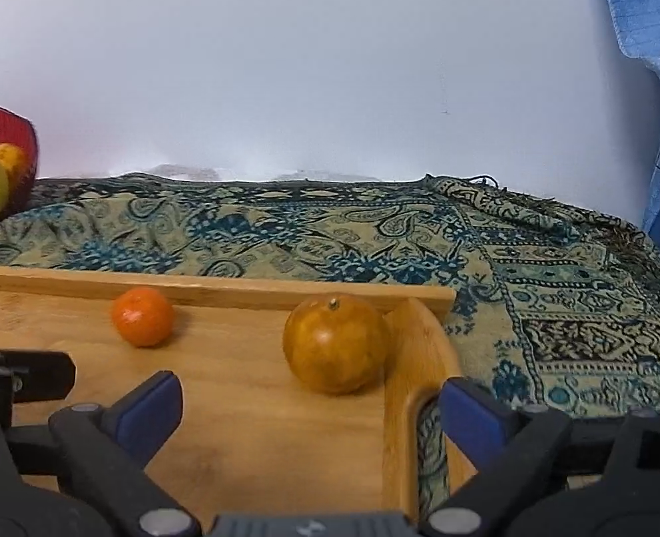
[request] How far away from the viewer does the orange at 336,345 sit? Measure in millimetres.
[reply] 233mm
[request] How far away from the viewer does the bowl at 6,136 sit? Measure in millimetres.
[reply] 496mm
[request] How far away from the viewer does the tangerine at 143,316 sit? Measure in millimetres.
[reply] 272mm
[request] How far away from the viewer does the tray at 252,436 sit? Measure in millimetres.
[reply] 231mm
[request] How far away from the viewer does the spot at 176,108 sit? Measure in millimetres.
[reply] 592mm
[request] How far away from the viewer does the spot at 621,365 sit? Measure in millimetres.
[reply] 279mm
